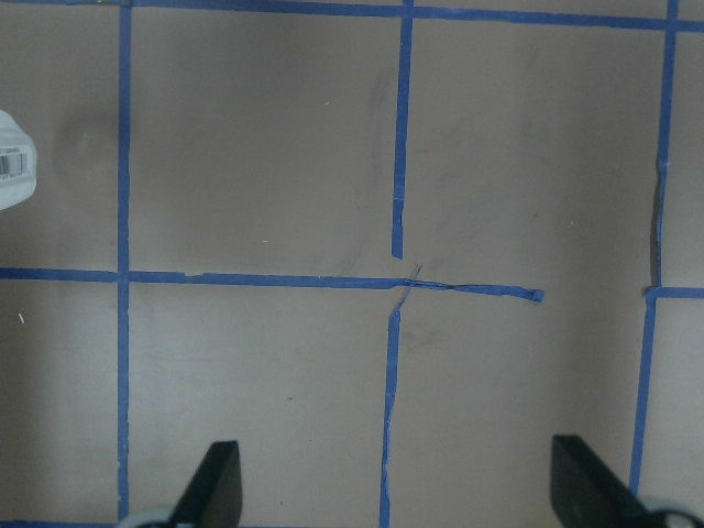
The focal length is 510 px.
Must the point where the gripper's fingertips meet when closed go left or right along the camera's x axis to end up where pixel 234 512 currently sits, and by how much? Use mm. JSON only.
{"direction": "left", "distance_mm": 45}

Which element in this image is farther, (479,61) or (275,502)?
(275,502)

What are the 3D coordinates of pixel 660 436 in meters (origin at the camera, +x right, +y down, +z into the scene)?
(0.293, 0.163, 0.486)

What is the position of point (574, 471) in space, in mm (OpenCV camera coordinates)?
(56, 52, 129)

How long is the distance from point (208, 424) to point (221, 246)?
0.164 metres

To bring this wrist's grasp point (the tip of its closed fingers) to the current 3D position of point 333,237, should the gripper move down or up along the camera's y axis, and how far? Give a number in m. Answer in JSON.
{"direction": "up", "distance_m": 0.083}

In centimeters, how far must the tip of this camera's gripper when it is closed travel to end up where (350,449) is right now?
33.7

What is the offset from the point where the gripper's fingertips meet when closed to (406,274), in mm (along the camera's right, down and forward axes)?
(36, -50, 302)

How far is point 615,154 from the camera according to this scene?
457 mm

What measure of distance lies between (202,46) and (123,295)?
8.99 inches

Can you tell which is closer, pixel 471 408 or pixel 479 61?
pixel 479 61

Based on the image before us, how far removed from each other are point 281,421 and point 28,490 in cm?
24.4

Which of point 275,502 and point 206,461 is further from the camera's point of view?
point 275,502

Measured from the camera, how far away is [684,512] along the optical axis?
0.494m

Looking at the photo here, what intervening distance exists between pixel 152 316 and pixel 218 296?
62 mm

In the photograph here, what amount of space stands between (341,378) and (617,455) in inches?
10.83

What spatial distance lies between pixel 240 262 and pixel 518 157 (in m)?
0.265

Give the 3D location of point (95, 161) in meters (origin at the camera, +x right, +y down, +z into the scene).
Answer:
(-0.225, -0.091, 0.444)

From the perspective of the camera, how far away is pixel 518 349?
1.550 feet

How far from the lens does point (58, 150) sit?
17.40 inches

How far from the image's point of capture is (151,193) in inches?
17.64

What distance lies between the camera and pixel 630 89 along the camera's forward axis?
0.452 m

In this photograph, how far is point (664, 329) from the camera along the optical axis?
47.5 cm

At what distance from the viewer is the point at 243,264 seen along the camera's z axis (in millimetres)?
457

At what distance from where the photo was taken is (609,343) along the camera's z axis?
0.475m
